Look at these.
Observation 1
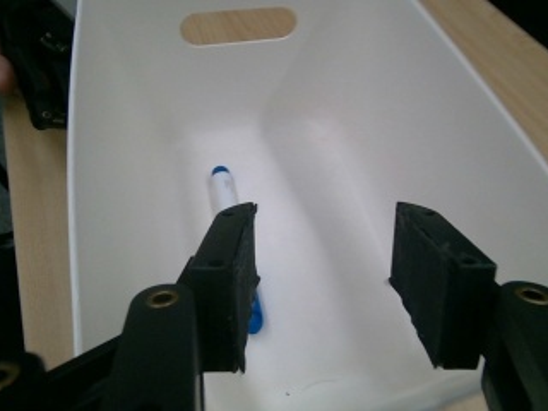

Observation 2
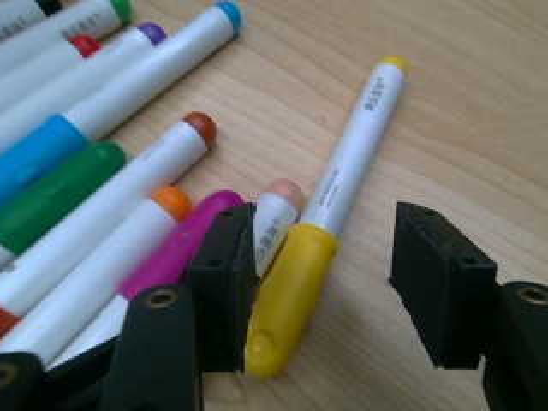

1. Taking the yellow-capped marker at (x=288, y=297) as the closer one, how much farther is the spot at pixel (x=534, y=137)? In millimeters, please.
43 mm
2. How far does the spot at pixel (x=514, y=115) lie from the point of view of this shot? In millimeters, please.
160 mm
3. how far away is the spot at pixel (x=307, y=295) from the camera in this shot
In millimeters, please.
113 mm
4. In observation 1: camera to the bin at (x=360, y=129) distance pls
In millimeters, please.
302 mm
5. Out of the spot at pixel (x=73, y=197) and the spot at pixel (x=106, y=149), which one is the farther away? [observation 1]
The spot at pixel (x=106, y=149)
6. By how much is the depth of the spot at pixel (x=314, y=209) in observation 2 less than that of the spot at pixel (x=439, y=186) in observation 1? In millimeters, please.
90 mm
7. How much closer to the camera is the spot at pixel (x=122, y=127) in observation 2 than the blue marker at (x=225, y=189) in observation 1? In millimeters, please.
147 mm
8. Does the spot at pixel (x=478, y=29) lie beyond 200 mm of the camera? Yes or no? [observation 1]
Yes
